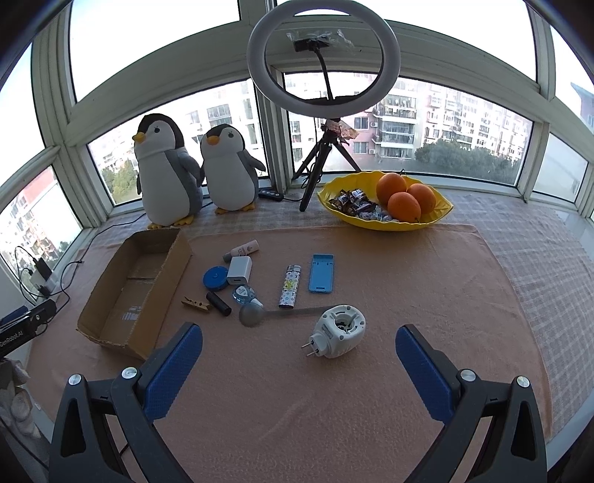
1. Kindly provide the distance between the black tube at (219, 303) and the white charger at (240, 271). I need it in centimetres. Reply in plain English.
The estimated distance from the white charger at (240, 271) to the black tube at (219, 303) is 6.7 cm.
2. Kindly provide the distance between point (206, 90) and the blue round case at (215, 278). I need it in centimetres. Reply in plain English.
The estimated distance from the blue round case at (215, 278) to point (206, 90) is 46.5 cm.
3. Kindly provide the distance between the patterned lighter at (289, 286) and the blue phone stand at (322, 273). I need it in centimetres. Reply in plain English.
The estimated distance from the blue phone stand at (322, 273) to the patterned lighter at (289, 286) is 6.1 cm.
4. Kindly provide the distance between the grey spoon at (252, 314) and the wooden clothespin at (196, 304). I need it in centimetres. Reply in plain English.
The estimated distance from the wooden clothespin at (196, 304) to the grey spoon at (252, 314) is 10.2 cm.
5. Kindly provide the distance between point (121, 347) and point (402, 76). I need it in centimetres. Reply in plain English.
The estimated distance from point (402, 76) to point (121, 347) is 77.5 cm.
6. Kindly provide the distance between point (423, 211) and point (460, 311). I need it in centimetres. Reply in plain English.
The estimated distance from point (460, 311) to point (423, 211) is 23.9 cm.
